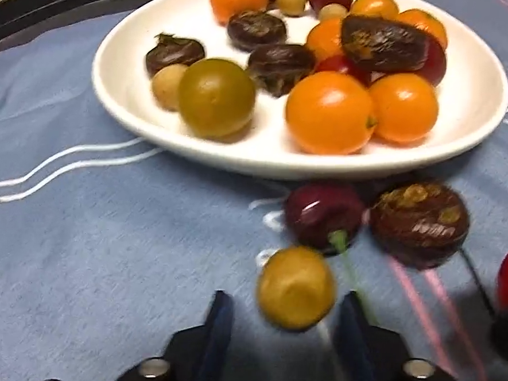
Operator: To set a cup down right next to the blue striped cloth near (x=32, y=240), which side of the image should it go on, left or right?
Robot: left
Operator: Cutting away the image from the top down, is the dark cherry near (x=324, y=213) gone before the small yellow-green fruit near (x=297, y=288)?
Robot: yes
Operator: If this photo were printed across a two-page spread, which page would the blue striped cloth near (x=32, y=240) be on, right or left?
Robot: left
